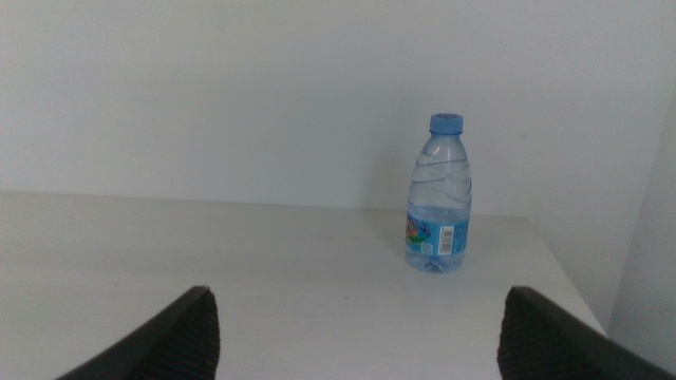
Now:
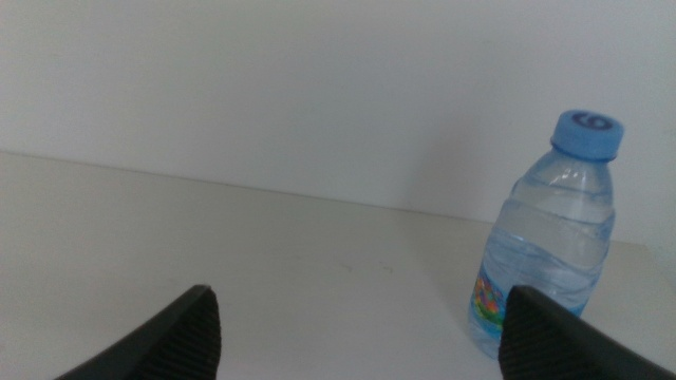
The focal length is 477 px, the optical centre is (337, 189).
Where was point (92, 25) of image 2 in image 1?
[150, 96]
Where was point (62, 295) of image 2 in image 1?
[145, 258]
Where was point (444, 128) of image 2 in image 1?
[384, 147]
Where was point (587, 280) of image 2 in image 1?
[463, 204]
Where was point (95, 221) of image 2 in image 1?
[153, 224]
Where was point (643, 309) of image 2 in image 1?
[519, 246]
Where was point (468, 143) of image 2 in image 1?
[401, 155]
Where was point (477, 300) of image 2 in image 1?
[407, 234]
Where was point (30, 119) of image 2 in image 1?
[96, 165]
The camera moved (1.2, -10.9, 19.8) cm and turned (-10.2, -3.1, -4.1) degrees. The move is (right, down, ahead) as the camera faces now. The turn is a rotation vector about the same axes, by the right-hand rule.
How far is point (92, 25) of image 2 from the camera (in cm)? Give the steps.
Same point in image 1: (150, 96)
Lens distortion: small
With the camera's turn undone = (150, 96) rotated by (10.2, 3.1, 4.1) degrees = (180, -6)
Disparity in x = 180 - 92 = 88 px
Pixels from centre = 180 - 337 = -157 px
Depth = (focal length * move right - pixels from centre * move ahead) / disparity = (477 * 1.2 - (-157) * 19.8) / 88 = (572.4 - (-3108.6)) / 88 = 3681 / 88 = 41.8 cm
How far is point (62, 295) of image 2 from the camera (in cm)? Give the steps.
Same point in image 1: (145, 258)
Lens distortion: small
With the camera's turn undone = (145, 258) rotated by (10.2, 3.1, 4.1) degrees = (174, 160)
Disparity in y = 160 - 295 = -135 px
Pixels from centre = 160 - 189 = -29 px
Depth = (focal length * move down - pixels from centre * move ahead) / disparity = (477 * (-10.9) - (-29) * 19.8) / (-135) = (-5199.3 - (-574.2)) / (-135) = -4625.1 / (-135) = 34.3 cm
